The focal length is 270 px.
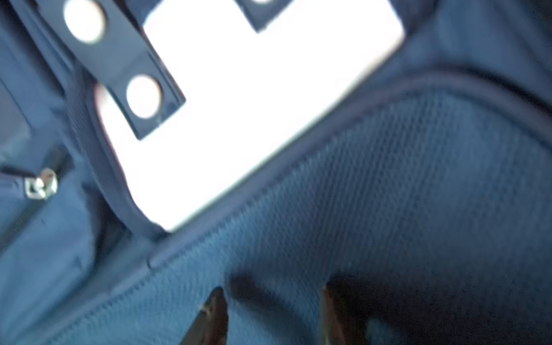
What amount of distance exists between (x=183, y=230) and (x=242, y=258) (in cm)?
2.3

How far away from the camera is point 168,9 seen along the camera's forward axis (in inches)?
3.52

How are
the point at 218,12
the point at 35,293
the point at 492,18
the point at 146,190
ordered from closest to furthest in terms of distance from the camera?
the point at 492,18 < the point at 218,12 < the point at 146,190 < the point at 35,293

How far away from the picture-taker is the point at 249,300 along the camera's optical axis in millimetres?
99

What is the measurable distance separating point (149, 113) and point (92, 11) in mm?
39

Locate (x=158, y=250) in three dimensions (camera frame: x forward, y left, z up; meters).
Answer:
(0.101, 0.042, -0.026)

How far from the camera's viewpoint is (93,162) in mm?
106

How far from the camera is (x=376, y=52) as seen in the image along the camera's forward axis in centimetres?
7.0

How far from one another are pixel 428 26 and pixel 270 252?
0.249 ft

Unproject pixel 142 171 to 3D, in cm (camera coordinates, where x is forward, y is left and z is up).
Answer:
(10.6, 5.2, 0.1)

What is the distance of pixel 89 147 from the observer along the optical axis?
106mm

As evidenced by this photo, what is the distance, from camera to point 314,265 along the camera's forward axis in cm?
8.9

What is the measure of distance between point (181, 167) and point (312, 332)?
69 millimetres

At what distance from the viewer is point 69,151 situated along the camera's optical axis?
0.391 feet

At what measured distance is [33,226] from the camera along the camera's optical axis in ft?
0.423

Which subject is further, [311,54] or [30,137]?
[30,137]

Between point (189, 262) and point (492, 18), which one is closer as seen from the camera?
point (492, 18)

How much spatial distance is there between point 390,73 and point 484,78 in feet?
0.069

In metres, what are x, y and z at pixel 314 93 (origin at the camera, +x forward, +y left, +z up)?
(0.077, -0.011, 0.022)

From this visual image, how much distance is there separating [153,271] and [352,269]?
0.223ft

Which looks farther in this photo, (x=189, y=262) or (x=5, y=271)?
(x=5, y=271)

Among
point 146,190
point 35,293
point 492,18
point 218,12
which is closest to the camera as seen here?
point 492,18

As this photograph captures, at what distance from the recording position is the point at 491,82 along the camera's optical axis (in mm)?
63
